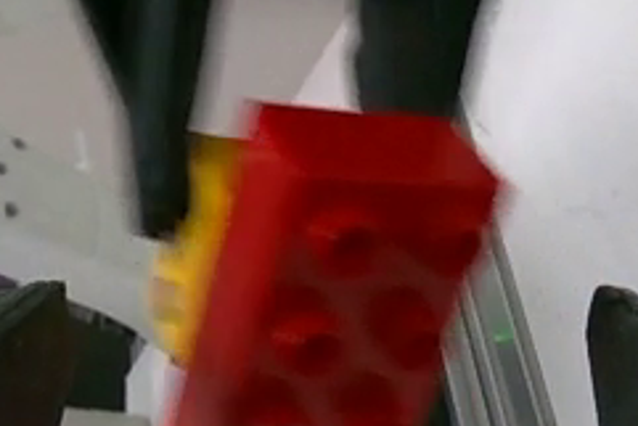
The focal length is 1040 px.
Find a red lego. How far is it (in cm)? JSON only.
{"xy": [358, 220], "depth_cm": 12.5}
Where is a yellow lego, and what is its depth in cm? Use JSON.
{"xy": [189, 257], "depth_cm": 15.5}
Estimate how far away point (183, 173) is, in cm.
15.3
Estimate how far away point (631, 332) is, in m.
0.124
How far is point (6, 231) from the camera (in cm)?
46.0
